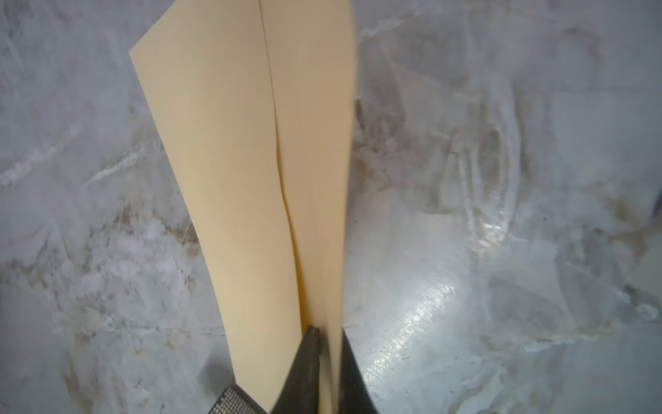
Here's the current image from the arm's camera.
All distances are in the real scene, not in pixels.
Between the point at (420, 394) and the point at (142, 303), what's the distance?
~8.5 inches

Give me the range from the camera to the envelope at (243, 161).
It's roughly 5.6 inches from the lens.

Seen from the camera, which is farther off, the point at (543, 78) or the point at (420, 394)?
The point at (420, 394) is farther.

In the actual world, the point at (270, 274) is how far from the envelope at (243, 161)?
Best guess: 2.7 inches.

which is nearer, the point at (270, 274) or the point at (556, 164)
The point at (556, 164) is closest.

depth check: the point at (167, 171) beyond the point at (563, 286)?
yes

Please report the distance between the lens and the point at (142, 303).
Close to 7.4 inches.

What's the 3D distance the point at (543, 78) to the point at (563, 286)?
Around 3.7 inches.

